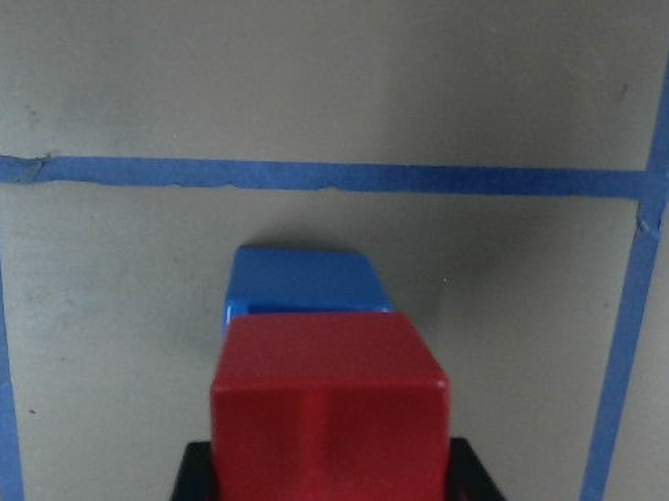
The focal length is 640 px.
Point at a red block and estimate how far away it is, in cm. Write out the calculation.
Position in the image: (332, 401)
Edge pixels: (212, 443), (448, 443)
Apparent size = 448 − 212 = 236 px
True size ≈ 5.1 cm
Depth = focal length × true size ÷ apparent size = 640 × 5.1 ÷ 236 = 13.8 cm
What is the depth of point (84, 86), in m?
0.21
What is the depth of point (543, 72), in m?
0.21
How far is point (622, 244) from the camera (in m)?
0.23
